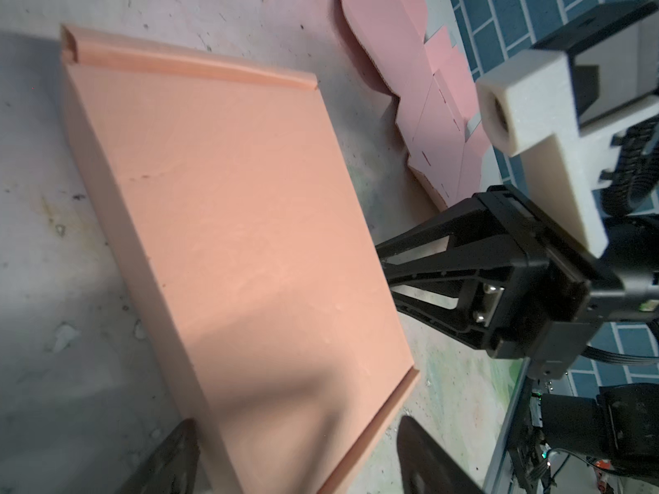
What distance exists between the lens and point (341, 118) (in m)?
0.230

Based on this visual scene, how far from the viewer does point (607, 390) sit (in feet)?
1.212

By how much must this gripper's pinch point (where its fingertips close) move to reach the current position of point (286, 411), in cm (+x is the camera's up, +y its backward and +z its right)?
(0.5, -0.1, -0.2)

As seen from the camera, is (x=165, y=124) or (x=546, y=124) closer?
(x=165, y=124)

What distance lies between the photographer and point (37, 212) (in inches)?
3.26

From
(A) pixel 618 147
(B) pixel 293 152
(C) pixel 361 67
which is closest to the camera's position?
(B) pixel 293 152

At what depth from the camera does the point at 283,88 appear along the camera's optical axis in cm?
12.7

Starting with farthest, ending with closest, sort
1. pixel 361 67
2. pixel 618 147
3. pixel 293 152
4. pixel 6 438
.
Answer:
pixel 361 67
pixel 618 147
pixel 293 152
pixel 6 438

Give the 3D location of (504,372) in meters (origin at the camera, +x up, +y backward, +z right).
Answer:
(-0.153, -0.380, 0.223)

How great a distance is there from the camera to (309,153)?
0.425 ft

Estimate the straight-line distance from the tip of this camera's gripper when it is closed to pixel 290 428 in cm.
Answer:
0.1

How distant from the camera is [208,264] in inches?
3.28

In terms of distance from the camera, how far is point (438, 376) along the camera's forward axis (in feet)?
0.833

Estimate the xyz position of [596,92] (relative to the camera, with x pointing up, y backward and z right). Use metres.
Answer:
(0.054, -0.124, 0.099)

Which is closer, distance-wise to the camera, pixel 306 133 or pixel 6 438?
pixel 6 438

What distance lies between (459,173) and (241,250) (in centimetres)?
38.3

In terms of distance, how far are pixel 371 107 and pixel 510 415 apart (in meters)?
0.376

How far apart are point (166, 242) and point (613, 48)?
16.4 cm

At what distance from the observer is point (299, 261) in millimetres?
110

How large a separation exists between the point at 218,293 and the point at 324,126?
95mm

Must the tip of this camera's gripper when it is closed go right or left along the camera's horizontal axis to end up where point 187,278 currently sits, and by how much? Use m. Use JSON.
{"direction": "left", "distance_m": 0.030}

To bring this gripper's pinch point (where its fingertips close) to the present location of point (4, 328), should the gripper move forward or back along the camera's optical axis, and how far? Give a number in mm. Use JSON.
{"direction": "back", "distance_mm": 18}

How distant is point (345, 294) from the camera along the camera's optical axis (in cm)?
12.5

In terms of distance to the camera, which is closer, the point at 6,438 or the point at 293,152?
the point at 6,438

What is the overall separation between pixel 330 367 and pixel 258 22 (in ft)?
0.655

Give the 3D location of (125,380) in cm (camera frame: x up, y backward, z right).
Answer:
(-4.5, -8.9, -7.4)

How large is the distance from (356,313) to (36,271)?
0.394 feet
